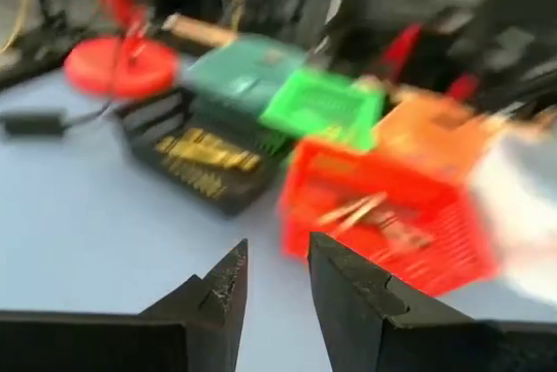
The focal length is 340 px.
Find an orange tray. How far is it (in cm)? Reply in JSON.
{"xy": [334, 175], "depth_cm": 32.8}
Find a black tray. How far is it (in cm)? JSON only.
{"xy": [156, 118], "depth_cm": 35.1}
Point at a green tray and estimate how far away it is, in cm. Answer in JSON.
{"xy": [321, 106], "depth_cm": 45.4}
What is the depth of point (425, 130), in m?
0.432
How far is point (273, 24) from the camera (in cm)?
325.4
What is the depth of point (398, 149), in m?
0.426
